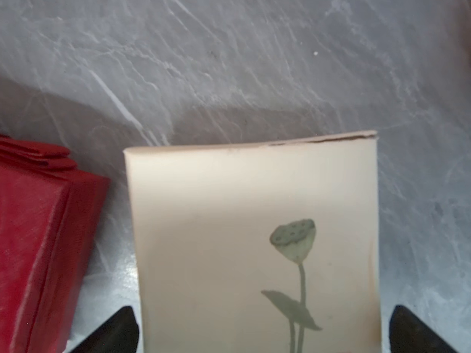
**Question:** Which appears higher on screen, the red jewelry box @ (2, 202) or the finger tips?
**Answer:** the red jewelry box @ (2, 202)

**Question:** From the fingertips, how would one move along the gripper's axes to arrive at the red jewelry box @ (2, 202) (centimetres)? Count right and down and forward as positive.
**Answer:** (-8.6, -4.3, +0.8)

